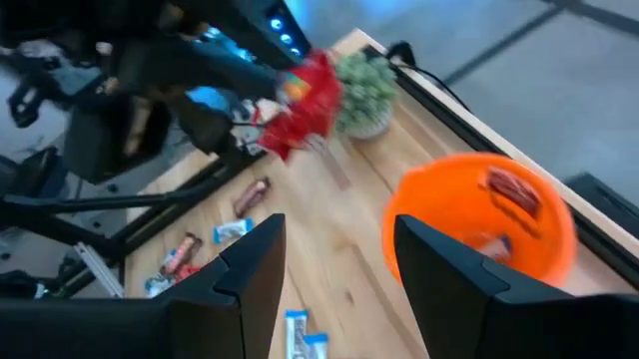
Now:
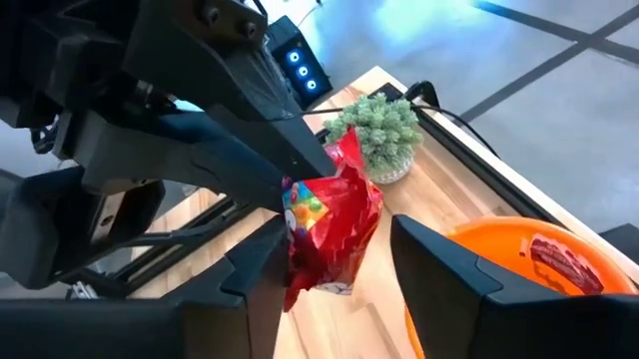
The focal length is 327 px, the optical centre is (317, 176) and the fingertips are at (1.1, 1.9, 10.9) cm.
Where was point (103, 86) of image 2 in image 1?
[140, 16]
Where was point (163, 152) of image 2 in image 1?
[190, 62]
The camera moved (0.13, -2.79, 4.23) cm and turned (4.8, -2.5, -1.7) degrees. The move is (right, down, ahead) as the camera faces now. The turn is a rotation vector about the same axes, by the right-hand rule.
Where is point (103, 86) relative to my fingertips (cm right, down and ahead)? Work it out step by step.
Same point in image 1: (140, 16)
Lens distortion: small
Without the rotation = (140, 16) rotated by (-4.8, 2.5, 1.7) degrees = (168, 47)
Parallax in x = 168 - 103 = 65 px
Pixels from centre = 168 - 317 = -149 px
Depth = (focal length * move right - pixels from centre * move ahead) / parallax = (327 * 0.13 - (-149) * 4.23) / 65 = (42.51 - (-630.27)) / 65 = 672.78 / 65 = 10.4 cm
Right of the camera ≈ -7.0 cm
Down from the camera ≈ -2.9 cm
Offset = (right, down, depth) - fingertips = (-7.0, -2.9, 10.4) - (1.1, 1.9, 10.9) = (-8.1, -4.8, -0.5) cm
Would closing now pinch that exact spot? no
